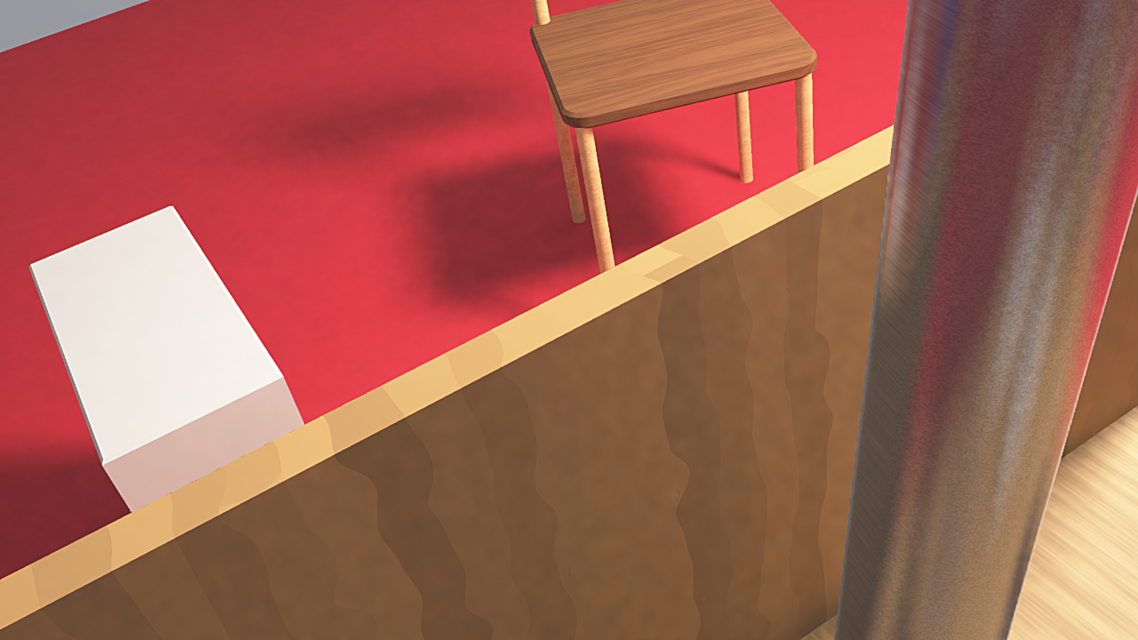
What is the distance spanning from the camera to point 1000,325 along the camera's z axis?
221mm

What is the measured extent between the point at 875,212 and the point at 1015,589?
185 mm

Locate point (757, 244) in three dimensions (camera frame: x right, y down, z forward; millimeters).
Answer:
(71, -28, 401)

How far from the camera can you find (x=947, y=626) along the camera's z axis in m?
0.285

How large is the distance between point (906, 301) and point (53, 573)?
0.257m

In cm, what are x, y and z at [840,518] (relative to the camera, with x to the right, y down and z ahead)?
(13.5, 9.9, 53.3)

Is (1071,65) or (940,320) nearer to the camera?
(1071,65)

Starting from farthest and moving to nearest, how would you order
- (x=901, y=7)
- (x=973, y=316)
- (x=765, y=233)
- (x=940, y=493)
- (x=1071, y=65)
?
(x=901, y=7) > (x=765, y=233) > (x=940, y=493) > (x=973, y=316) > (x=1071, y=65)

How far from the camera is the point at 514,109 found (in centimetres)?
278.3

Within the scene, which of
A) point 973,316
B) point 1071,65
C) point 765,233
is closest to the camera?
point 1071,65

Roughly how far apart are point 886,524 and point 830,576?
0.298 m

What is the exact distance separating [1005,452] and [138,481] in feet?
3.765

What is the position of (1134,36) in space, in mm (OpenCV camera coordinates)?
(96, -48, 181)

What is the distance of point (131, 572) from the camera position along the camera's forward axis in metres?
0.322

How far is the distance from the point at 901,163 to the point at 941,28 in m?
0.033

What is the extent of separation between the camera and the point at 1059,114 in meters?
0.189

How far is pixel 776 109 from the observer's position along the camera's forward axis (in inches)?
101.16

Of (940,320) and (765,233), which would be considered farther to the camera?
(765,233)

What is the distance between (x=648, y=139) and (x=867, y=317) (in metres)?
2.142

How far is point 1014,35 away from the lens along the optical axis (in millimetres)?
184

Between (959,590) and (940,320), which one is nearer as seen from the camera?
(940,320)

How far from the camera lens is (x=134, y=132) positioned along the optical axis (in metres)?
3.042

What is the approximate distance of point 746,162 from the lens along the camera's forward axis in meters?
2.312
